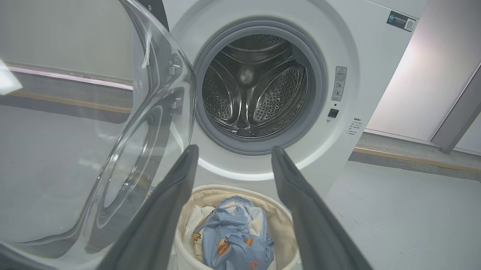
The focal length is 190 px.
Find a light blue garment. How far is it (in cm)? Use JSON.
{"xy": [227, 252], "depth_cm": 37.4}
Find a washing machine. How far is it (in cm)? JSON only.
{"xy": [239, 78], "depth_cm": 79.6}
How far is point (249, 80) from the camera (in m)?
0.798
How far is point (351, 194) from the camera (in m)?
0.993
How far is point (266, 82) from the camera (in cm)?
79.7
